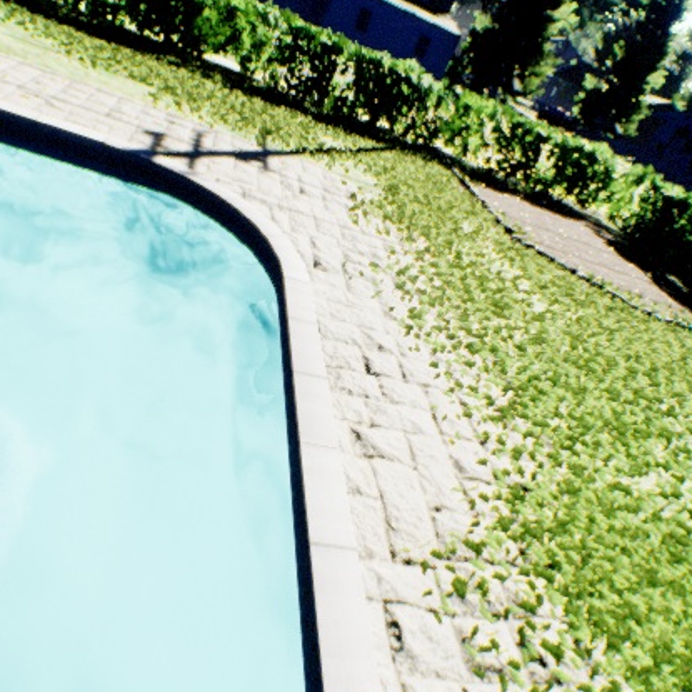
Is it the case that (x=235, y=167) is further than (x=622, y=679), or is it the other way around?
(x=235, y=167)

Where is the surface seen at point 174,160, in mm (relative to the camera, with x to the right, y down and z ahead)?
(-2432, -2594, 7489)

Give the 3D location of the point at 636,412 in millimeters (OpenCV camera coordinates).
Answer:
(3450, 806, 6482)

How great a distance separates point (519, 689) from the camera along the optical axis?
9.69 feet

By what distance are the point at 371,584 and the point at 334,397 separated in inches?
65.9

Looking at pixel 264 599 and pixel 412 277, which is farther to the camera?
pixel 412 277

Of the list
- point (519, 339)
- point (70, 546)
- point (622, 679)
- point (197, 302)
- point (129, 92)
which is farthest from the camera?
point (129, 92)

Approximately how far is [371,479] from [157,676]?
2919mm

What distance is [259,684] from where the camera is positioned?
3.59 m

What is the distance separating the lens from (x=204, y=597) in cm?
552

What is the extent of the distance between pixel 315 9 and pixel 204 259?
45.0 m

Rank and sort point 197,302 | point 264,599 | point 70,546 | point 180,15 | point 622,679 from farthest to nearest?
point 180,15 > point 197,302 > point 70,546 > point 264,599 > point 622,679

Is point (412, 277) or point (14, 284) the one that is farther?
point (14, 284)

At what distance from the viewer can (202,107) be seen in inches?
409

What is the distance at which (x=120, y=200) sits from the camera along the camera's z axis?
7.45 meters

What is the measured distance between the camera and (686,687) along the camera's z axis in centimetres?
337

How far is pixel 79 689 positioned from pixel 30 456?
280 centimetres

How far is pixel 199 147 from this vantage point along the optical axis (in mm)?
8362

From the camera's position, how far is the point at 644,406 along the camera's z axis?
22.3ft

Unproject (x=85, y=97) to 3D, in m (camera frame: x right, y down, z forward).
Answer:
(-4.06, -3.85, 8.24)

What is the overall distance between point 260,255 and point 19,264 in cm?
391

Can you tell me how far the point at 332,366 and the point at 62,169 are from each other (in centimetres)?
504

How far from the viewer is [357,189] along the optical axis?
9.84 meters
